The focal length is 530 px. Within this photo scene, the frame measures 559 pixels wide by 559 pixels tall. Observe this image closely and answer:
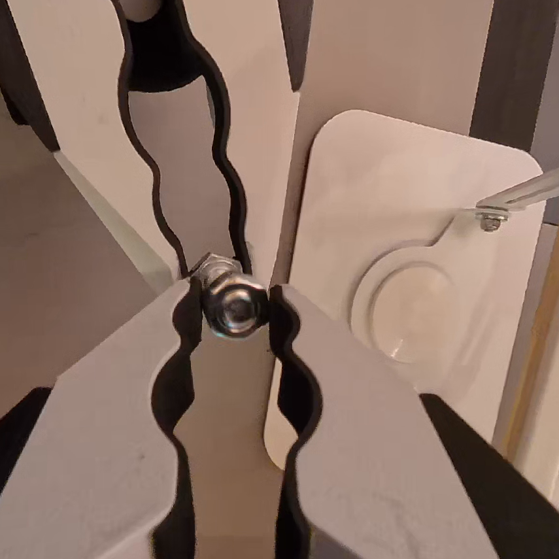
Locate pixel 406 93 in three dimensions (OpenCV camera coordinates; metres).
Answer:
(0.074, -0.109, 0.342)

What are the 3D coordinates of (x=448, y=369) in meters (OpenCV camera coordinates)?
(0.111, 0.062, 0.357)

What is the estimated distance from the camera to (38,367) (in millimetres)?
280

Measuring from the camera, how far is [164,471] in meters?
0.074

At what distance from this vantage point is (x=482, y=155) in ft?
1.171

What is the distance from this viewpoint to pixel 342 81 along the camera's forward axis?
12.93 inches

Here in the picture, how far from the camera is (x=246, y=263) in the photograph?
0.530ft

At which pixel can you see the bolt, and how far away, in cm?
[233,312], 13.6 cm

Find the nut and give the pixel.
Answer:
(210, 265)

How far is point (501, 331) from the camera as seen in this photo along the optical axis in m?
0.371

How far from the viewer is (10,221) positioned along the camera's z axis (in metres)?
0.273

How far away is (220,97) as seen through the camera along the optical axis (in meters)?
0.152
